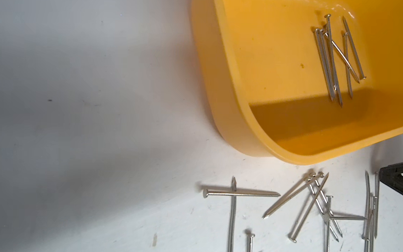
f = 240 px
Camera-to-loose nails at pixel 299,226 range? 7.8 inches
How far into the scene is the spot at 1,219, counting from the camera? 5.6 inches
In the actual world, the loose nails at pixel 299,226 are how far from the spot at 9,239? 7.8 inches
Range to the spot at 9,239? 5.6 inches
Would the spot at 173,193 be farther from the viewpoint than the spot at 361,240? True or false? false
